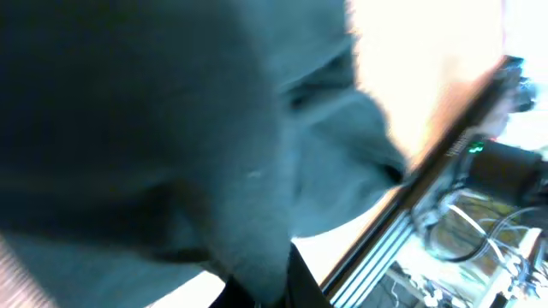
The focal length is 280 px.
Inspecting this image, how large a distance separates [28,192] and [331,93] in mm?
175

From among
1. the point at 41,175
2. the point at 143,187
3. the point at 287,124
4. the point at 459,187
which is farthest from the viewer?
the point at 459,187

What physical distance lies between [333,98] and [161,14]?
0.119 metres

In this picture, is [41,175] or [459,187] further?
[459,187]

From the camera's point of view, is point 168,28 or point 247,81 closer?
point 168,28

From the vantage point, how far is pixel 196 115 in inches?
5.75

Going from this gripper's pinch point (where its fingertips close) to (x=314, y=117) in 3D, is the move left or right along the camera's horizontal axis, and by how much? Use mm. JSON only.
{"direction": "right", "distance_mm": 28}

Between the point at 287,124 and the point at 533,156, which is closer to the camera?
the point at 287,124

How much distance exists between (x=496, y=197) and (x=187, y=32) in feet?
0.978

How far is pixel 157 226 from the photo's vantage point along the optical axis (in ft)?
0.500

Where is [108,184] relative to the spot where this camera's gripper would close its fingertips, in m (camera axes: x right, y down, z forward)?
(-0.081, -0.019, 0.041)

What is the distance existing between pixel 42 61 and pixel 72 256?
9.3 cm

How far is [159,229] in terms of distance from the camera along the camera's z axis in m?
0.153

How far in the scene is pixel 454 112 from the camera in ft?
1.031

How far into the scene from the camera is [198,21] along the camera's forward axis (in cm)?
13.4

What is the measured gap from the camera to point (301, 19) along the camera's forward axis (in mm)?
164

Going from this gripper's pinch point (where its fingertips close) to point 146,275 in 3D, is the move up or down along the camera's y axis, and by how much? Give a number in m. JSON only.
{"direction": "down", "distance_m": 0.036}

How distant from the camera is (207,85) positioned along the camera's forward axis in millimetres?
145

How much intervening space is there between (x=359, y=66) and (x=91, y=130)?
0.179 metres

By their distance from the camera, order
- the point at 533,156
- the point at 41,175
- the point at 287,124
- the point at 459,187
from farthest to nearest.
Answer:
1. the point at 459,187
2. the point at 533,156
3. the point at 287,124
4. the point at 41,175

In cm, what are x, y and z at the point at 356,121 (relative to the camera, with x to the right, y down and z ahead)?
(6.4, -2.7, 21.9)

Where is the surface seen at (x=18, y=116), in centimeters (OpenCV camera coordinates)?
(-10.3, -1.5, 11.1)

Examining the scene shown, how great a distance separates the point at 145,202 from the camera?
0.147 meters

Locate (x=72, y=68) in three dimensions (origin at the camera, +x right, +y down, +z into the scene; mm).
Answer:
(-85, -36, 115)

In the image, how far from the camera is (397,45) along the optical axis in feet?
0.751

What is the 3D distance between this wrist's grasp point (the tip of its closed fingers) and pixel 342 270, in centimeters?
23.5

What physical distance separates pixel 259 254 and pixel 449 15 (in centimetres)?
28.3
